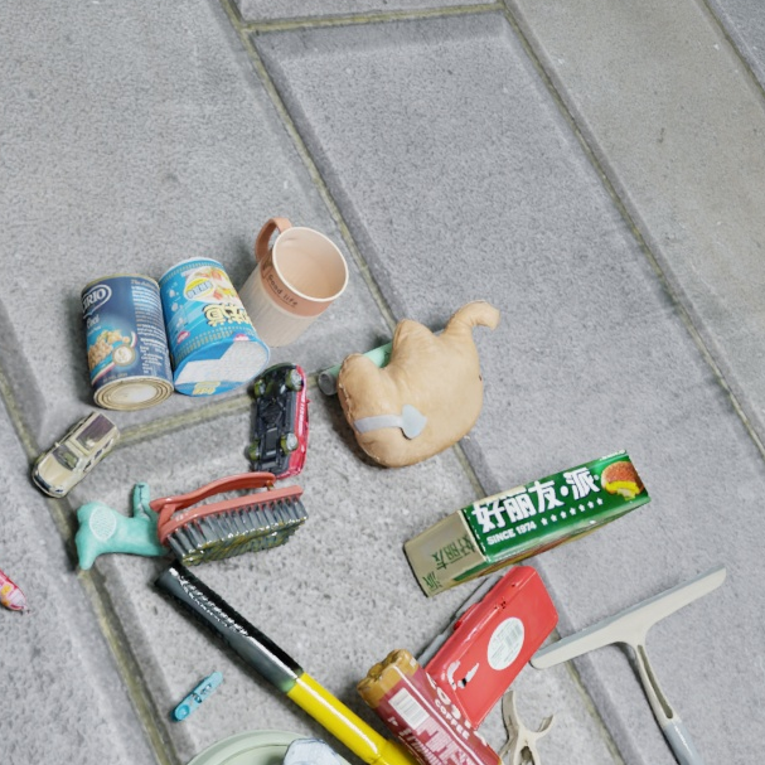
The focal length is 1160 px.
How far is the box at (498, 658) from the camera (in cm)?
112.1
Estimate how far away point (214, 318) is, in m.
1.077
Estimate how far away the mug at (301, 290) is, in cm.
117.7
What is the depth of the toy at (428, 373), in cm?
121.0
